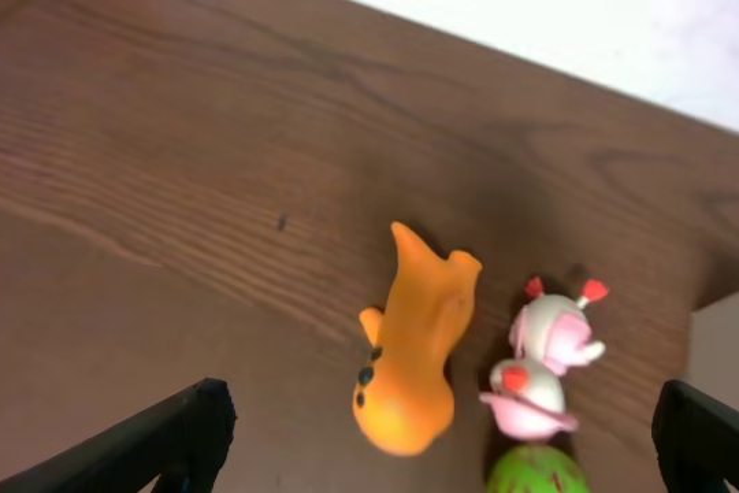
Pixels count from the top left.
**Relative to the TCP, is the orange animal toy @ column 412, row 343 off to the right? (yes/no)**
No.

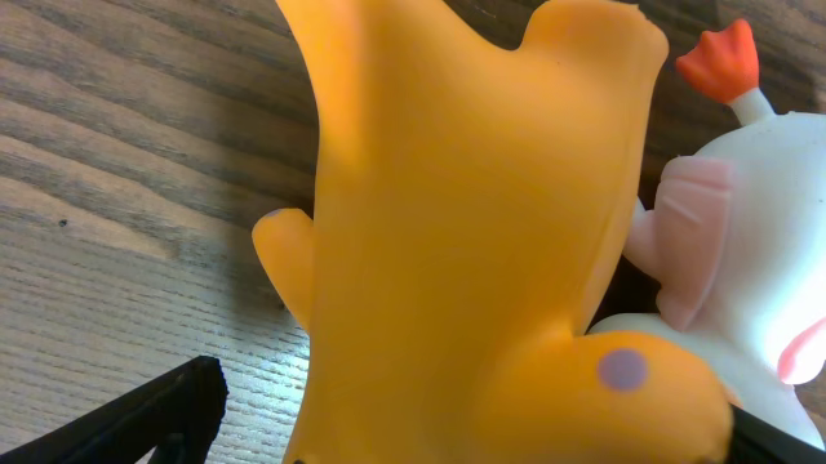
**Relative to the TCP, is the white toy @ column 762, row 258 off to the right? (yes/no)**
Yes.

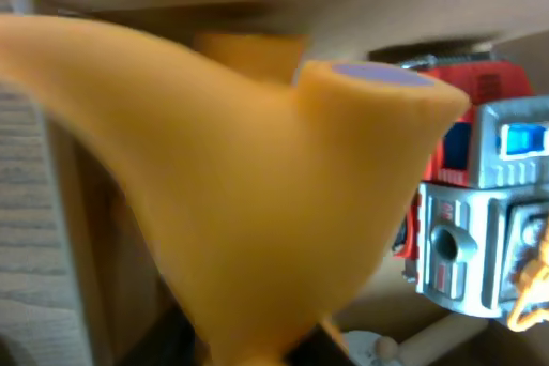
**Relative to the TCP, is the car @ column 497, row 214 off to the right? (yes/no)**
Yes.

